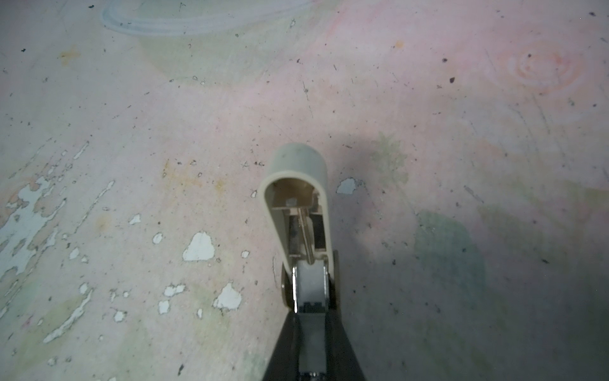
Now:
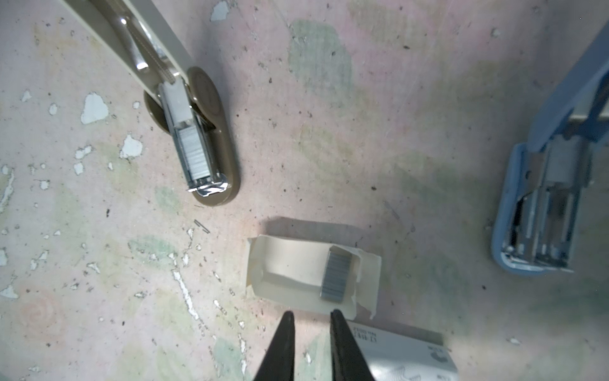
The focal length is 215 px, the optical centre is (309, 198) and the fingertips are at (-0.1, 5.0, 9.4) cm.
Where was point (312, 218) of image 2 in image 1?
out of view
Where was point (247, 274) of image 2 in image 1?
out of view
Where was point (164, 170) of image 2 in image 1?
[260, 334]
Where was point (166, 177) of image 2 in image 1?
[260, 342]
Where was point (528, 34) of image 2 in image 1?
out of view
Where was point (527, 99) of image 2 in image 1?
out of view
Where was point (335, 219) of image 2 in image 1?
out of view
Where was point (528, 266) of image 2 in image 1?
out of view
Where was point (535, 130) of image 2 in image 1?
out of view
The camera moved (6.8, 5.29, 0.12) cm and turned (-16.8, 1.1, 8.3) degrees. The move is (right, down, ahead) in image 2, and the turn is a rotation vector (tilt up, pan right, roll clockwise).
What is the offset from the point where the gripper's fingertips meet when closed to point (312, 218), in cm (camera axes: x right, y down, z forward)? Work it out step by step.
Match in image 1: out of view, so can't triangulate
Depth ≈ 12.2 cm
Right of the camera = (x - centre x) · depth / focal length = (312 - 309) · 12.2 / 215 = 0.2 cm
Down from the camera = (y - centre y) · depth / focal length = (218 - 198) · 12.2 / 215 = 1.1 cm
Offset = (right, down, depth) - fingertips = (0.2, 1.1, 12.2) - (-0.1, 5.0, 9.4) = (0.3, -3.9, 2.8) cm
Would closing now pinch that exact spot? no
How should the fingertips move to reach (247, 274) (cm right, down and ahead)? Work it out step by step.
Match in image 1: out of view, so can't triangulate
Depth ≈ 11.9 cm
Right of the camera ≈ -3.5 cm
Down from the camera ≈ 3.9 cm
Offset = (right, down, depth) - fingertips = (-3.5, 3.9, 11.9) - (-0.1, 5.0, 9.4) = (-3.4, -1.1, 2.5) cm
Would closing now pinch that exact spot? no
